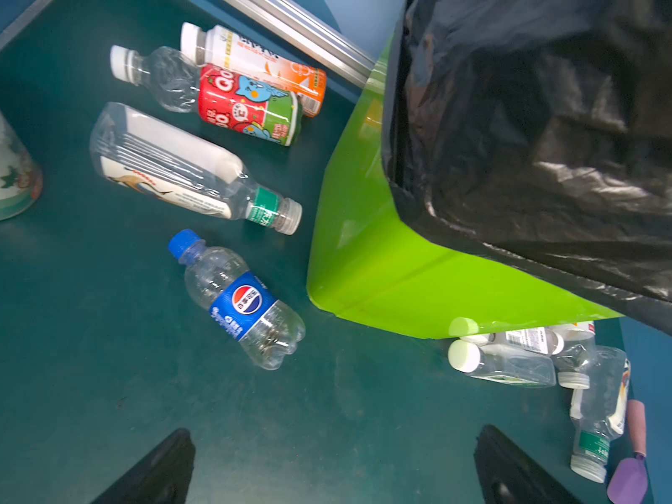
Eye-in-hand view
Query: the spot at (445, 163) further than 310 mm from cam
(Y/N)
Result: N.
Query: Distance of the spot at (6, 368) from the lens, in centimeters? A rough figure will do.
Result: 23 cm.
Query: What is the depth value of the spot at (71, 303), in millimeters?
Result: 259 mm.
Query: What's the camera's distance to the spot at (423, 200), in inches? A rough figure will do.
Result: 6 in.
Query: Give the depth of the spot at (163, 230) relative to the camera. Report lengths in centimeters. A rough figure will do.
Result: 32 cm.
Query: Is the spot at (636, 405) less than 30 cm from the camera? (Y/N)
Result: N.
